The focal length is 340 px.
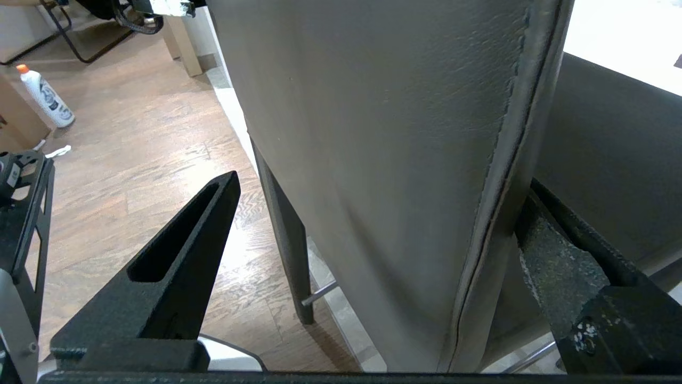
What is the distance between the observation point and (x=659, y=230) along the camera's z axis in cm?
24.0

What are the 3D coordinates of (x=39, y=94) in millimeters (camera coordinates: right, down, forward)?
(-1226, -400, 1382)

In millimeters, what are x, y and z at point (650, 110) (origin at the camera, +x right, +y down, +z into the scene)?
(302, -81, 336)

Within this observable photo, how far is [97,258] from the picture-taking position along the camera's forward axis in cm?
98.9

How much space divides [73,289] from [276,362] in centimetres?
62.5

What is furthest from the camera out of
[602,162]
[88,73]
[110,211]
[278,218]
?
[88,73]

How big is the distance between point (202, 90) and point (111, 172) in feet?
1.885

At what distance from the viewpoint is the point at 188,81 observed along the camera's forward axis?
1691 mm

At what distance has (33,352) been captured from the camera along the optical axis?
32.1cm

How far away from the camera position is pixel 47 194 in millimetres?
425

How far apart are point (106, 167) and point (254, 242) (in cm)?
74.8

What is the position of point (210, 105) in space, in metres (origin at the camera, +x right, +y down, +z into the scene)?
(-0.584, -0.389, 1.516)

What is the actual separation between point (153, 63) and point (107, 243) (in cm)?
126.0

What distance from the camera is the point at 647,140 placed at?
1.006 feet

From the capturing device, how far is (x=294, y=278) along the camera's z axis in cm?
63.6

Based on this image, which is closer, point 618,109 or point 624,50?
point 618,109

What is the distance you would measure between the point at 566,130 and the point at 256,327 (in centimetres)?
72.5

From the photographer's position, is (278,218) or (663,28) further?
(663,28)

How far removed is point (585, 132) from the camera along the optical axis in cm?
32.1

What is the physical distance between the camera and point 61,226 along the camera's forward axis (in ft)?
3.581

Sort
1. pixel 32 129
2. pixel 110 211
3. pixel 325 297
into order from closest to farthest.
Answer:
pixel 325 297 < pixel 110 211 < pixel 32 129

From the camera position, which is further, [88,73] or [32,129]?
[88,73]

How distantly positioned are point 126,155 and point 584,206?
1.472m
